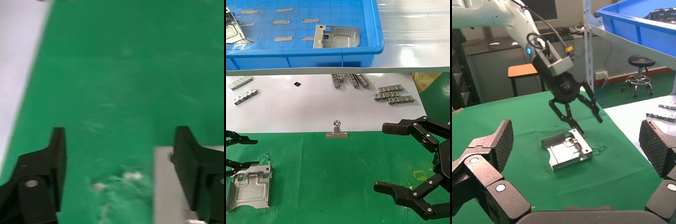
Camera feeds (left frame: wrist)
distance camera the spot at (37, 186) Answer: 114 millimeters.
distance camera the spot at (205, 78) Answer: 267 millimeters.
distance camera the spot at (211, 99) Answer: 258 millimeters.
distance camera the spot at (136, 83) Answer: 279 millimeters.
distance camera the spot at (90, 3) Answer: 330 millimeters.
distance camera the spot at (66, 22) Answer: 326 millimeters.
